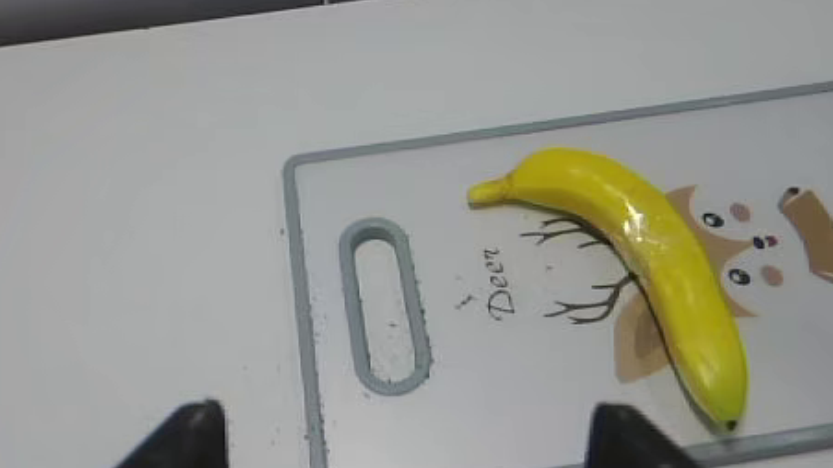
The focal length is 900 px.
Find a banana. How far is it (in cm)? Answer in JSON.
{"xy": [596, 188], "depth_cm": 49.1}
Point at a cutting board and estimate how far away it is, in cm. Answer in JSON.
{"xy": [465, 336], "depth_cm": 48.0}
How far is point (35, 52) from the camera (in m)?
0.65
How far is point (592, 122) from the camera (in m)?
0.56
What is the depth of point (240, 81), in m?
0.61
